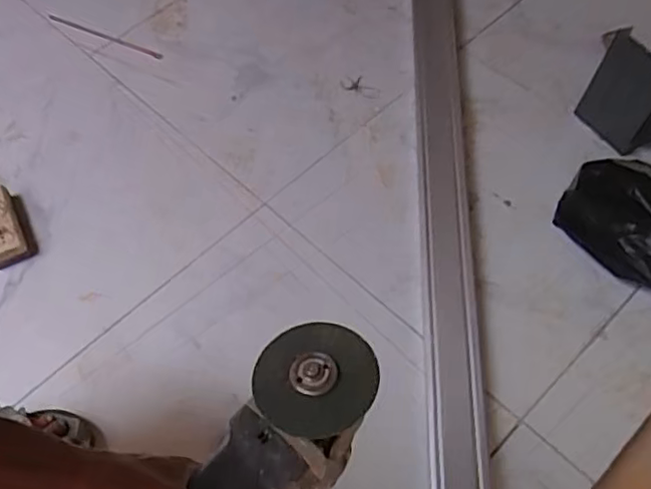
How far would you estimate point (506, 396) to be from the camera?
33.54 inches

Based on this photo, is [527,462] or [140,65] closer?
[527,462]

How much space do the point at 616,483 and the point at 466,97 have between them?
630 millimetres

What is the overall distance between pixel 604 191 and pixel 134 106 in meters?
0.785

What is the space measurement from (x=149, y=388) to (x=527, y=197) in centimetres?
63.1

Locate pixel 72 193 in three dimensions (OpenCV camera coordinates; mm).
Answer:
(-417, -84, 1012)

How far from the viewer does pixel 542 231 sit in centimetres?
97.6

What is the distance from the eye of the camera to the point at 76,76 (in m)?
1.151

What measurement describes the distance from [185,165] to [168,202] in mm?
78

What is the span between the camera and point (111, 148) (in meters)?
1.073

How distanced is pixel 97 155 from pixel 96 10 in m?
0.325

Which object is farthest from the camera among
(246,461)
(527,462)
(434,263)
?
(434,263)

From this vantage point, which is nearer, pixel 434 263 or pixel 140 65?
pixel 434 263

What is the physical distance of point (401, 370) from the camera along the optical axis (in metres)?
0.871

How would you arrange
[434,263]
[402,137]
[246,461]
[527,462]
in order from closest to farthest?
1. [246,461]
2. [527,462]
3. [434,263]
4. [402,137]

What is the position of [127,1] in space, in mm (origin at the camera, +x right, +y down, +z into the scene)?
(-400, -490, 1265)

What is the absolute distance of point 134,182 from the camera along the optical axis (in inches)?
40.71

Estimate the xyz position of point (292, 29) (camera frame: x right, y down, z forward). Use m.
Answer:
(-0.070, -0.434, 1.297)

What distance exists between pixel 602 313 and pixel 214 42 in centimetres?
80.2

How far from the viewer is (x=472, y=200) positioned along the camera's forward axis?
102.0cm

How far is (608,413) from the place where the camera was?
843 millimetres

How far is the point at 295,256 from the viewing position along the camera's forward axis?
984mm

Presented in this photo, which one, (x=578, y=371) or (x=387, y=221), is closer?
(x=578, y=371)
